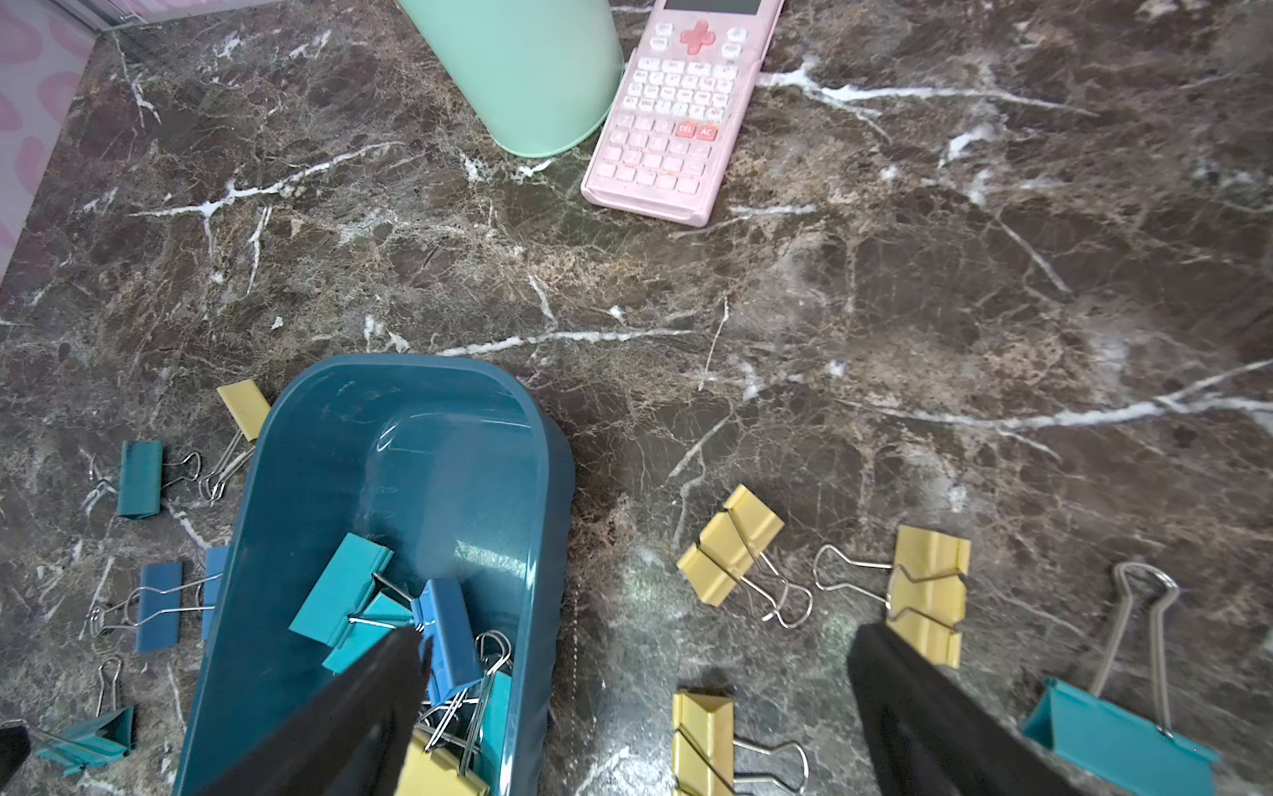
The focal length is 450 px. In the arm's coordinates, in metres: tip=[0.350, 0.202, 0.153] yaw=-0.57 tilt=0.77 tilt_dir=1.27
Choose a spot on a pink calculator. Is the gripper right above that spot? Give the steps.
Pink calculator: pixel (660, 158)
Where the gripper would land: (698, 588)
Gap right in the picture ≈ -0.014 m
Gap up in the picture ≈ 0.218 m
Picture right, in the arm's axes = (cos(yaw), sin(yaw)) = (cos(-0.57), sin(-0.57)) = (0.842, -0.540)
Picture up, in the arm's axes = (-sin(yaw), cos(yaw)) = (0.540, 0.842)
Move = gap right × picture right + gap up × picture up = -0.014 × (0.842, -0.540) + 0.218 × (0.540, 0.842) = (0.106, 0.191) m
Target = tip + move = (0.350, 0.202) + (0.106, 0.191) = (0.456, 0.393) m
Distance to move = √(0.106² + 0.191²) = 0.218 m
Lined up (within 0.02 m)? 0.218 ≥ 0.02, so no
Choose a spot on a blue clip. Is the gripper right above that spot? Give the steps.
Blue clip: pixel (439, 611)
Where the gripper would land: (698, 588)
Gap right in the picture ≈ -0.130 m
Gap up in the picture ≈ -0.014 m
Picture right, in the arm's axes = (cos(yaw), sin(yaw)) = (cos(-0.57), sin(-0.57)) = (0.842, -0.540)
Picture up, in the arm's axes = (-sin(yaw), cos(yaw)) = (0.540, 0.842)
Move = gap right × picture right + gap up × picture up = -0.130 × (0.842, -0.540) + (-0.014) × (0.540, 0.842) = (-0.117, 0.058) m
Target = tip + move = (0.350, 0.202) + (-0.117, 0.058) = (0.233, 0.260) m
Distance to move = √((-0.117)² + 0.058²) = 0.131 m
Lined up (within 0.02 m)? 0.131 ≥ 0.02, so no
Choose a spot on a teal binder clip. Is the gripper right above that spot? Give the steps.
Teal binder clip: pixel (338, 598)
Where the gripper would land: (698, 588)
Gap right in the picture ≈ -0.194 m
Gap up in the picture ≈ -0.010 m
Picture right, in the arm's axes = (cos(yaw), sin(yaw)) = (cos(-0.57), sin(-0.57)) = (0.842, -0.540)
Picture up, in the arm's axes = (-sin(yaw), cos(yaw)) = (0.540, 0.842)
Move = gap right × picture right + gap up × picture up = -0.194 × (0.842, -0.540) + (-0.010) × (0.540, 0.842) = (-0.169, 0.096) m
Target = tip + move = (0.350, 0.202) + (-0.169, 0.096) = (0.181, 0.298) m
Distance to move = √((-0.169)² + 0.096²) = 0.194 m
Lined up (within 0.02 m)? 0.194 ≥ 0.02, so no
